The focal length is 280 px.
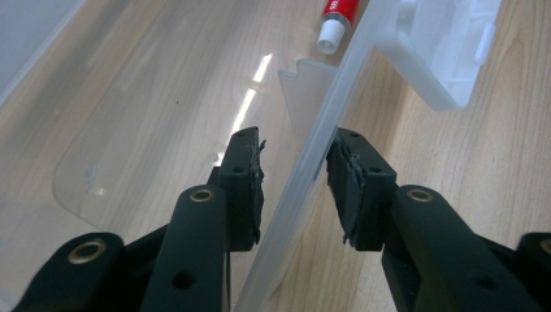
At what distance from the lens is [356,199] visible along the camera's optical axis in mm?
80

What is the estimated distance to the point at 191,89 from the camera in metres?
0.201

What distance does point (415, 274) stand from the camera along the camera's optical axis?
0.220 feet

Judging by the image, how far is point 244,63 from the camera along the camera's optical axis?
0.201 meters

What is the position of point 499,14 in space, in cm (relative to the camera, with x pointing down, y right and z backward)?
(-9.2, 14.6, -18.3)

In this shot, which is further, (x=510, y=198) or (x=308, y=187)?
(x=510, y=198)

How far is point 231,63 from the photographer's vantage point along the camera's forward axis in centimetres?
20.3

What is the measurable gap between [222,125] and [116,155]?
78 mm

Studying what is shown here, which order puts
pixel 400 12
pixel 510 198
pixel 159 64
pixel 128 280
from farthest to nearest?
pixel 159 64 > pixel 510 198 > pixel 400 12 > pixel 128 280

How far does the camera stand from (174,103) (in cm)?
19.9

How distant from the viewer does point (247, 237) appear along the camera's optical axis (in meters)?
0.082

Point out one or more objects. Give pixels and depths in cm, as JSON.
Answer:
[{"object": "red-and-white tube", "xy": [334, 22], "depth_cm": 17.5}, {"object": "latch", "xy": [485, 44], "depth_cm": 11.6}]

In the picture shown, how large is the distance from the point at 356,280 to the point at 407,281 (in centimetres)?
8.9

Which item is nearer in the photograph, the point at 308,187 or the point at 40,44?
the point at 308,187

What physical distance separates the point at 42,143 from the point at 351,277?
23.2 cm

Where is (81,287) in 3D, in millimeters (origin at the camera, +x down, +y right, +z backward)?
(23, -34, -49)

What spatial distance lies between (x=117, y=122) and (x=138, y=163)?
0.038m

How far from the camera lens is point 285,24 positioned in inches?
8.14
